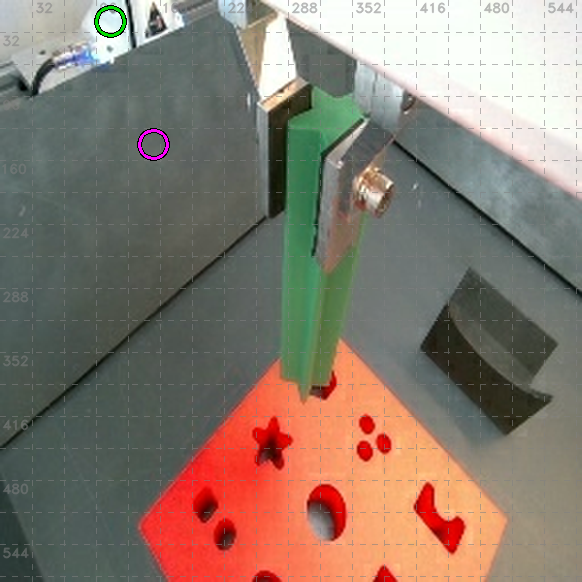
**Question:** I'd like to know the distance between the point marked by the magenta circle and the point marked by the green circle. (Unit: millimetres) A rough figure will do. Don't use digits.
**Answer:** three hundred seventeen millimetres

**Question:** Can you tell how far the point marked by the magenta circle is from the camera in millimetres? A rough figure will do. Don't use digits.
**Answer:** four hundred seventeen millimetres

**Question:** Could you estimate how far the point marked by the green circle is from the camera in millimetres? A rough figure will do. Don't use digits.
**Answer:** six hundred one millimetres

